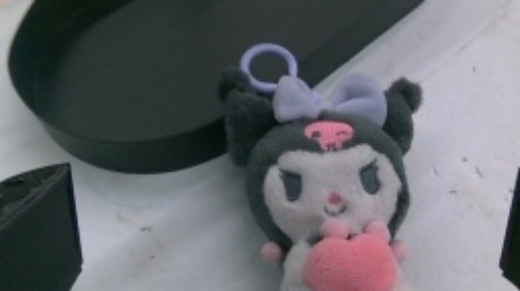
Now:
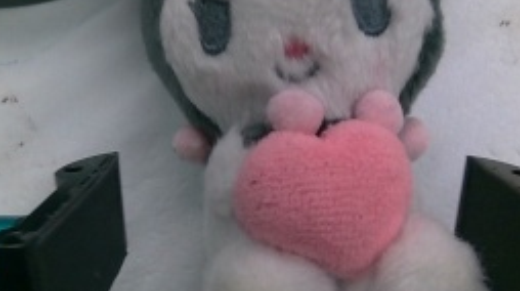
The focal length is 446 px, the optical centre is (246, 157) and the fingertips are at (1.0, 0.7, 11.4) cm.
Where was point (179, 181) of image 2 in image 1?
[254, 284]
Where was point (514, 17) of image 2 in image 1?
[459, 188]
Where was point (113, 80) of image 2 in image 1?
[211, 219]
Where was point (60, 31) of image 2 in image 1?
[179, 189]
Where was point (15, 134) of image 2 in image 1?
[149, 250]
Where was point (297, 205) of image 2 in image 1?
[340, 269]
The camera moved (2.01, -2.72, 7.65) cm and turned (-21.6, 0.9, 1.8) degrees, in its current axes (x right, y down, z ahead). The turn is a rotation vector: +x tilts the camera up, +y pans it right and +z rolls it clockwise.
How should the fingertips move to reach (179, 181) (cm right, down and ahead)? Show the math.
In image 1: (254, 284)
Lens distortion: small
Without the rotation = (254, 284) rotated by (21.6, -0.9, -1.8) degrees = (248, 112)
Shift in x = 248 - 179 = 69 px
Pixels from centre = 248 - 246 = 2 px
Depth = (focal length * move right - pixels from centre * move ahead) / shift = (446 * 2.01 - 2 * 7.65) / 69 = (896.46 - 15.3) / 69 = 881.16 / 69 = 12.8 cm
Right of the camera = (x - centre x) * depth / focal length = (179 - 246) * 12.8 / 446 = -1.9 cm
Down from the camera = (y - centre y) * depth / focal length = (181 - 157) * 12.8 / 446 = 0.7 cm
From the fingertips = (right, down, depth) - fingertips = (-1.9, 0.7, 12.8) - (1.0, 0.7, 11.4) = (-2.9, 0.0, 1.4) cm
Would closing now pinch that exact spot? maybe
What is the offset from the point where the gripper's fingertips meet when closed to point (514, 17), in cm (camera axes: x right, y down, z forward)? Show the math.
In image 1: (459, 188)
Lens distortion: small
Without the rotation = (459, 188) rotated by (21.6, -0.9, -1.8) degrees = (459, 9)
Shift in x = 459 - 514 = -55 px
Pixels from centre = 459 - 246 = 213 px
Depth = (focal length * move right - pixels from centre * move ahead) / shift = (446 * 2.01 - 213 * 7.65) / (-55) = (896.46 - 1629.45) / (-55) = -732.99 / (-55) = 13.3 cm
Right of the camera = (x - centre x) * depth / focal length = (514 - 246) * 13.3 / 446 = 8.0 cm
Down from the camera = (y - centre y) * depth / focal length = (17 - 157) * 13.3 / 446 = -4.2 cm
From the fingertips = (right, down, depth) - fingertips = (8.0, -4.2, 13.3) - (1.0, 0.7, 11.4) = (7.0, -4.9, 1.9) cm
Would closing now pinch that exact spot? no
